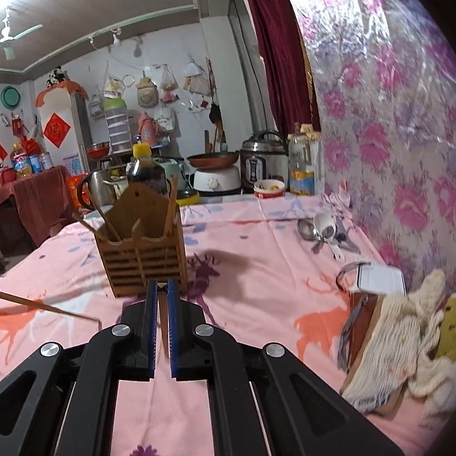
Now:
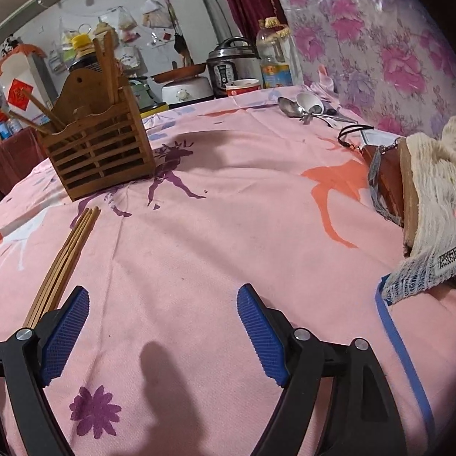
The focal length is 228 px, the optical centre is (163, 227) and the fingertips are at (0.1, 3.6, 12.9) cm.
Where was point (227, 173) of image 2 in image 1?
[243, 310]
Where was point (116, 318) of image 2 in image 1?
[159, 408]
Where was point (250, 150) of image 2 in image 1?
[265, 286]
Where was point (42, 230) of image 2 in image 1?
[87, 317]
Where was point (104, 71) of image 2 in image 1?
[164, 208]
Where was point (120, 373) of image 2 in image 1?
[161, 439]
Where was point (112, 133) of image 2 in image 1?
[160, 256]
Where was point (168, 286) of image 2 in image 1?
[194, 392]
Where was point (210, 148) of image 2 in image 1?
[234, 274]
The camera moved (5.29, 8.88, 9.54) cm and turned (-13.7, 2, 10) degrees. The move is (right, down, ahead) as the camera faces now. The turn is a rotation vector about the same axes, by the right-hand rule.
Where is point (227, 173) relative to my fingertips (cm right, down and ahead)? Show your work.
Match in image 1: (243, 310)
Lens distortion: too large to triangulate
Estimated depth ≈ 25.6 cm
Right of the camera ≈ 7.5 cm
Down from the camera ≈ -6.4 cm
Offset = (right, down, depth) − fingertips = (7.5, -6.4, 25.6) − (0.1, 3.6, 12.9) = (7.4, -10.0, 12.7) cm
Is that point where the fingertips would close? no
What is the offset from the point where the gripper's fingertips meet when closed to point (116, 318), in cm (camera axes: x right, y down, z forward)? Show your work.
Match in image 1: (159, 408)
Lens distortion: too large to triangulate
Estimated depth ≈ 14.9 cm
Right of the camera ≈ -3.3 cm
Down from the camera ≈ 6.4 cm
Offset = (right, down, depth) − fingertips = (-3.3, 6.4, 14.9) − (0.1, 3.6, 12.9) = (-3.4, 2.8, 2.0) cm
Is that point where the fingertips would close? no
